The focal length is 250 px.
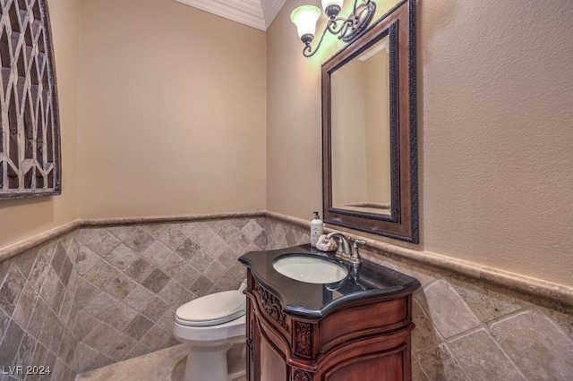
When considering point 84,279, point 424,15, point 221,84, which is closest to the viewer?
point 424,15

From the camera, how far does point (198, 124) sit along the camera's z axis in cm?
201

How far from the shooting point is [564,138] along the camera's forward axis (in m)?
0.60

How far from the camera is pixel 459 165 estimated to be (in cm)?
81

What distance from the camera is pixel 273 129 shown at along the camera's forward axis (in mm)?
2125

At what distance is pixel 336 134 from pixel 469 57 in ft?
2.27

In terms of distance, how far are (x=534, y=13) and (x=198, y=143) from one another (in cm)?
192

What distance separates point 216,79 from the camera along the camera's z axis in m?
2.08

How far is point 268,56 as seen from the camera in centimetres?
224

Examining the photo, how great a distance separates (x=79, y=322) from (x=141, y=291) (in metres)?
0.38

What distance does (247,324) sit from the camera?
126 cm

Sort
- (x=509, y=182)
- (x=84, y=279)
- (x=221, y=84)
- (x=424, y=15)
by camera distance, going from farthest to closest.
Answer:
(x=221, y=84) → (x=84, y=279) → (x=424, y=15) → (x=509, y=182)

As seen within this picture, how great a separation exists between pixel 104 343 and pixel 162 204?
1.02m

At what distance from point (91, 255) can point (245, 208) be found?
1117 millimetres

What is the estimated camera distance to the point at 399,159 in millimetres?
992

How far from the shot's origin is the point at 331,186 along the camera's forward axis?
1.42 m

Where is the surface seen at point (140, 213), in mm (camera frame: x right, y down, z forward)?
(-1064, 166, 1823)

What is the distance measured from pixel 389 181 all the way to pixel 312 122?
73cm

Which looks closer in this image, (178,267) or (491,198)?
(491,198)

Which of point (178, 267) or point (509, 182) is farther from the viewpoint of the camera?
point (178, 267)

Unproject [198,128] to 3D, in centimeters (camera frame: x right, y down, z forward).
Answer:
(-71, -50, 201)

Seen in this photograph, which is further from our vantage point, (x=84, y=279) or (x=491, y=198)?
(x=84, y=279)

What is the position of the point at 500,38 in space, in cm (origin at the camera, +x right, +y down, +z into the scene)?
(61, -43, 71)
